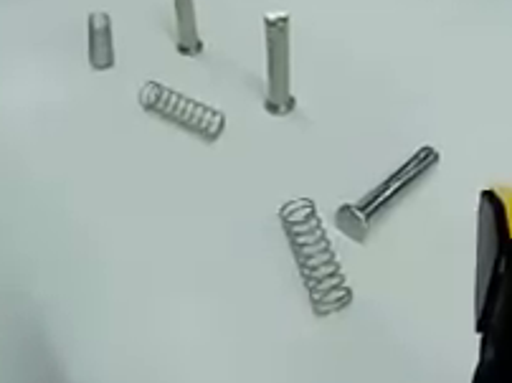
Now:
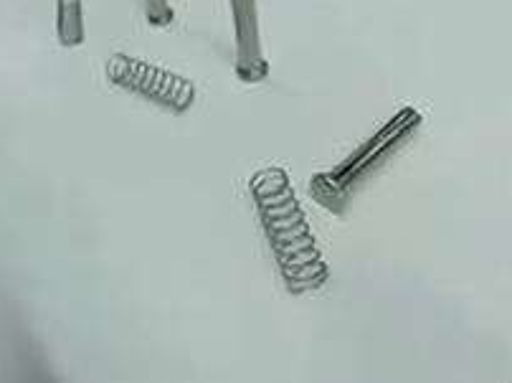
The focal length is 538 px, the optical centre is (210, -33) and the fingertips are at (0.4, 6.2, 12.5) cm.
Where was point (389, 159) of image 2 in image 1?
[409, 193]
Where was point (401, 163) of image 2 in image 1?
[420, 198]
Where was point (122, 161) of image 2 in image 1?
[154, 184]
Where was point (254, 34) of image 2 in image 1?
[285, 71]
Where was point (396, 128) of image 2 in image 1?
[417, 165]
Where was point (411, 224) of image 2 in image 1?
[429, 256]
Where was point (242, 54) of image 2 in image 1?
[272, 89]
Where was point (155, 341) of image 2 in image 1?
[183, 357]
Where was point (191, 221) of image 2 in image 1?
[220, 245]
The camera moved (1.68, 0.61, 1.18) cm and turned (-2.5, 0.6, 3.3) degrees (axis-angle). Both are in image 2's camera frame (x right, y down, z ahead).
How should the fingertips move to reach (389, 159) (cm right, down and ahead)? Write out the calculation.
Same point in image 1: (409, 193)
Lens distortion: too large to triangulate
Depth ≈ 21.2 cm
Right of the camera ≈ 7.7 cm
Down from the camera ≈ 8.3 cm
From the fingertips = (right, down, depth) - fingertips = (7.7, 8.3, 21.2) - (0.4, 6.2, 12.5) = (7.3, 2.1, 8.7) cm
Between the fingers? no
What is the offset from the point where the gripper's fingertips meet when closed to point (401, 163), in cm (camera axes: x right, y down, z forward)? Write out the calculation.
Same point in image 1: (420, 198)
Lens distortion: too large to triangulate
Depth ≈ 20.8 cm
Right of the camera ≈ 8.1 cm
Down from the camera ≈ 8.4 cm
From the fingertips = (right, down, depth) - fingertips = (8.1, 8.4, 20.8) - (0.4, 6.2, 12.5) = (7.7, 2.2, 8.3) cm
Between the fingers? no
